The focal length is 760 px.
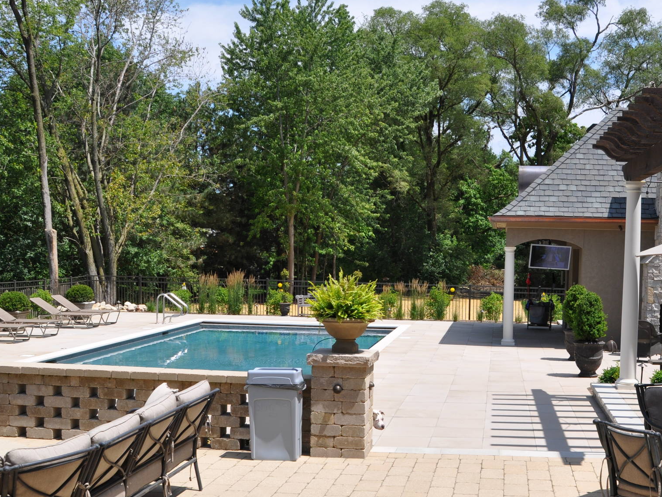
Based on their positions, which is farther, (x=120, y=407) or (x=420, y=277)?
(x=420, y=277)

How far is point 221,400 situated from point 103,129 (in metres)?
22.1

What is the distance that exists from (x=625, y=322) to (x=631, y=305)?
0.25 meters

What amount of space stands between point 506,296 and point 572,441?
30.7 ft

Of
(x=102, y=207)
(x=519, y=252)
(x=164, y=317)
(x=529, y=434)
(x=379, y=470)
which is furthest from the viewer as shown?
(x=519, y=252)

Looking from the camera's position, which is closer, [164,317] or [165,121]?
[164,317]

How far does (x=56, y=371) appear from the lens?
8.28 m

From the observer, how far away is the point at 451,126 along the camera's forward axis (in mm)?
38167

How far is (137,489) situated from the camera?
5.67 m

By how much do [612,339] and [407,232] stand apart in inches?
837

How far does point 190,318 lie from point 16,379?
14.2 meters

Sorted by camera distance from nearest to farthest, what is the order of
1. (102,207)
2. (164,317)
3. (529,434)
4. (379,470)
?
1. (379,470)
2. (529,434)
3. (164,317)
4. (102,207)

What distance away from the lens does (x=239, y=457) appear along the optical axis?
7.71 meters

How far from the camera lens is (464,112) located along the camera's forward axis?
3813cm

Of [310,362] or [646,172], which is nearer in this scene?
[310,362]

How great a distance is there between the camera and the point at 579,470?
23.1ft

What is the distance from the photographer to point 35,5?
26.5 m

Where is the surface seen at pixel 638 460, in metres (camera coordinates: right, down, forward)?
(2.00, 1.37, 4.70)

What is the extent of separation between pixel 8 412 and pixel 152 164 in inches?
817

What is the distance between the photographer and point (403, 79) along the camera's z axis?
34.8 meters

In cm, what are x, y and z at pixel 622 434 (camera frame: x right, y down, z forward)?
(190, 121, 476)

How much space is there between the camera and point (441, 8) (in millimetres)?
38615

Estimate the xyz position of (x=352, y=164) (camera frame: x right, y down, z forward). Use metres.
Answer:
(0.94, -3.43, 31.58)
